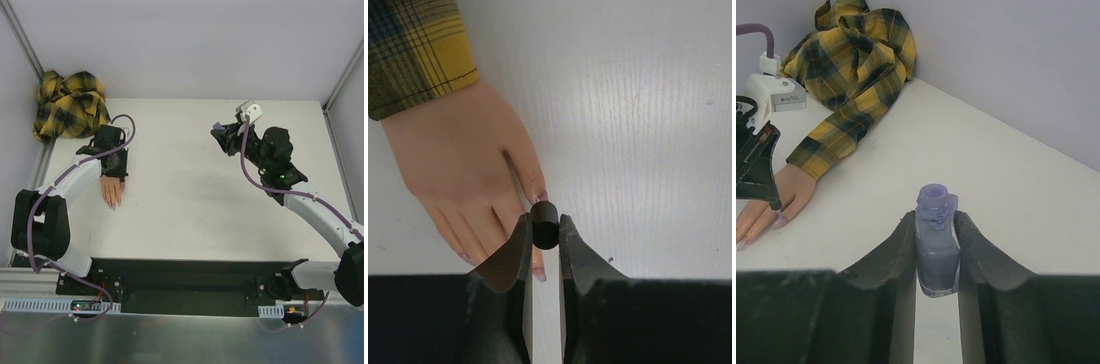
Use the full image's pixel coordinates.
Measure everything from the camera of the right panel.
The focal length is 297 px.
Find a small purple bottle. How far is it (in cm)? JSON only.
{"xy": [938, 254], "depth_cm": 11.3}
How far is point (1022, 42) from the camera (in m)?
0.50
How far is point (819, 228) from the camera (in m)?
0.47
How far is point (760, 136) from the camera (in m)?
0.33
